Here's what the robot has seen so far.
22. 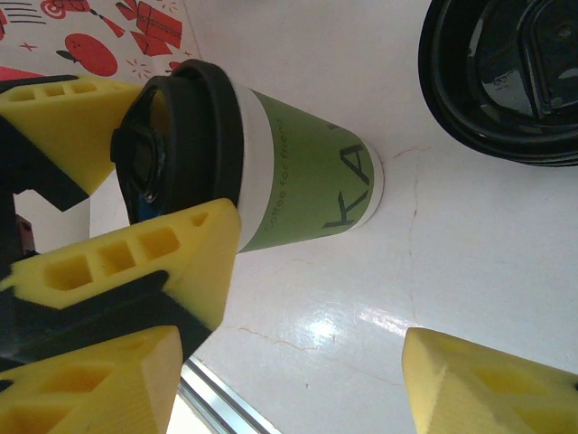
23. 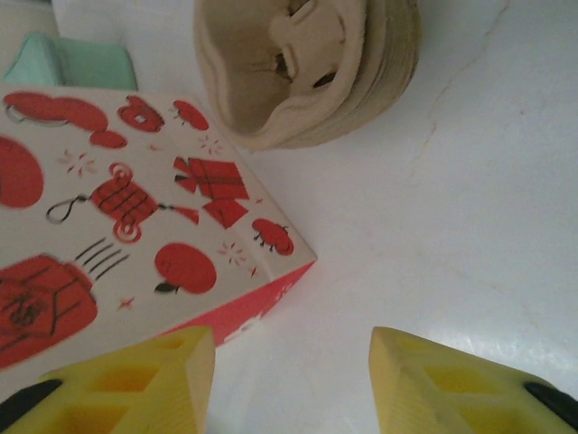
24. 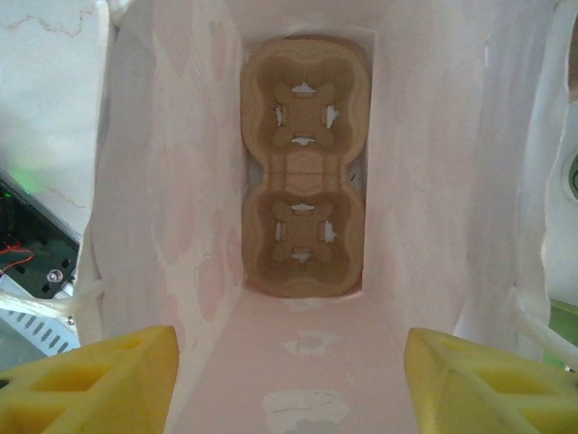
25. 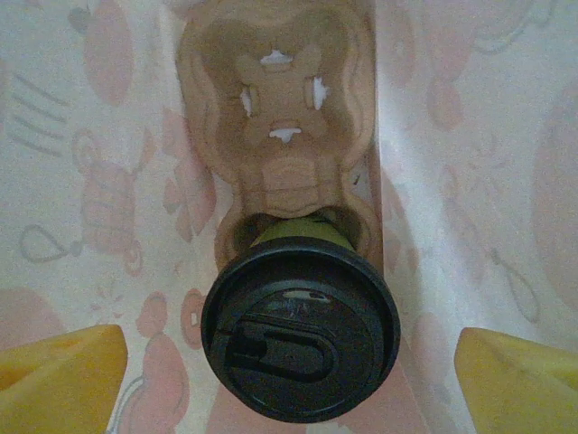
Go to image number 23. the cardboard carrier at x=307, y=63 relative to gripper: 9 mm to the right, 60 mm up, 151 mm forward
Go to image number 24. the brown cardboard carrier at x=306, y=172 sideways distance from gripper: 12 mm to the right
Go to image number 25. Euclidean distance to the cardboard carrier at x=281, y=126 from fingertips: 169 mm
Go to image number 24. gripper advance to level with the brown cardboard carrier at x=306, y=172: 216 mm
